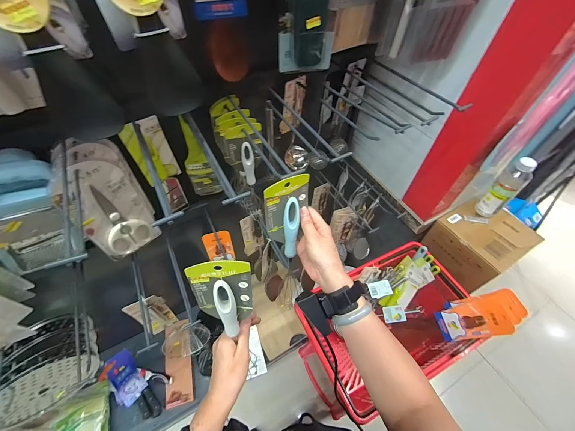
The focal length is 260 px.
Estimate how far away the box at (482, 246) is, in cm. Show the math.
Edge pixels: (449, 273), (514, 216)
True span ≈ 28.4 cm
Span in the image = sqrt((514 - 449)^2 + (273 - 216)^2) = 86 px
Depth = focal length * true span / span in the image = 260 * 28.4 / 86 = 85.9 cm
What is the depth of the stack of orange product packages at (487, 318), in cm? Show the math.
Edge pixels: (439, 328), (525, 307)
True span ≈ 23.8 cm
Span in the image = sqrt((525 - 439)^2 + (328 - 307)^2) = 89 px
Depth = focal length * true span / span in the image = 260 * 23.8 / 89 = 69.5 cm
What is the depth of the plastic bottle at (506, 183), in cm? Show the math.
Edge pixels: (478, 215), (534, 159)
True span ≈ 23.4 cm
Span in the image = sqrt((534 - 478)^2 + (215 - 159)^2) = 79 px
Depth = focal length * true span / span in the image = 260 * 23.4 / 79 = 77.0 cm
